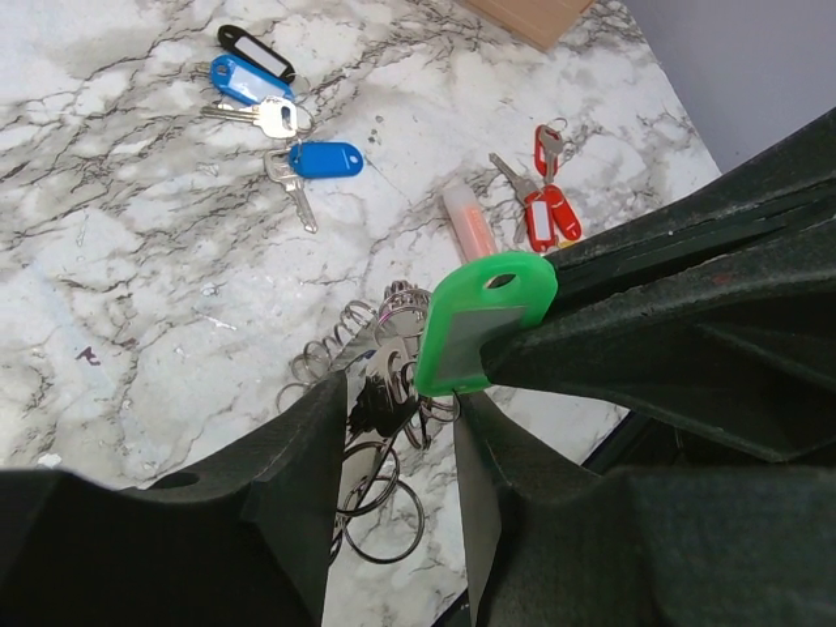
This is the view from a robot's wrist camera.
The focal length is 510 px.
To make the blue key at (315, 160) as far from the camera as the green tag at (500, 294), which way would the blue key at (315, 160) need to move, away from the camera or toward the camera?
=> toward the camera
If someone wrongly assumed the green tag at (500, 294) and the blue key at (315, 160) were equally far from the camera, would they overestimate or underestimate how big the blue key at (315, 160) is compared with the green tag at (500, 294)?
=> underestimate
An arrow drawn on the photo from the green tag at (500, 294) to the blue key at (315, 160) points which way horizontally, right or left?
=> left
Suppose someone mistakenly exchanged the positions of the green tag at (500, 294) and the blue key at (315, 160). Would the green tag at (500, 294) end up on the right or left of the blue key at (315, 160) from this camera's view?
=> left
